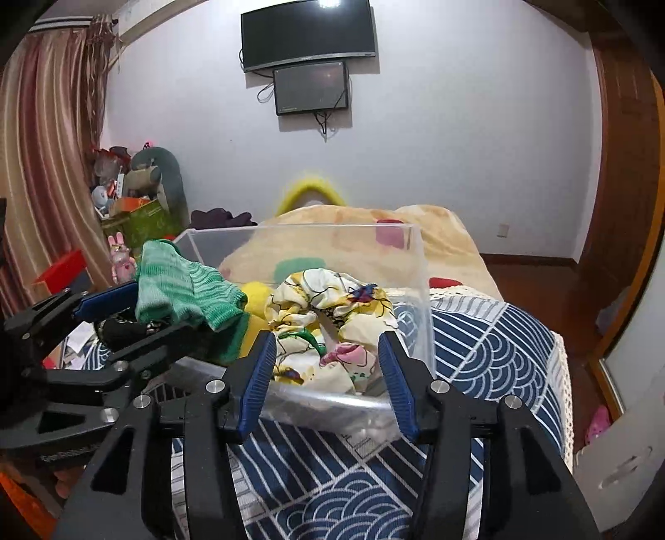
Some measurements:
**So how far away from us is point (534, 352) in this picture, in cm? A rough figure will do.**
16 cm

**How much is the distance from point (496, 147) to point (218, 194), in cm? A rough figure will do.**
179 cm

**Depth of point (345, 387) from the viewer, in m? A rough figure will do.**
0.13 m

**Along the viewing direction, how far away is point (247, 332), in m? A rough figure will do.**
0.16 m

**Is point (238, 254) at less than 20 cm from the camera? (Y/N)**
N

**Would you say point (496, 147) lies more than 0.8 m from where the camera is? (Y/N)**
Y

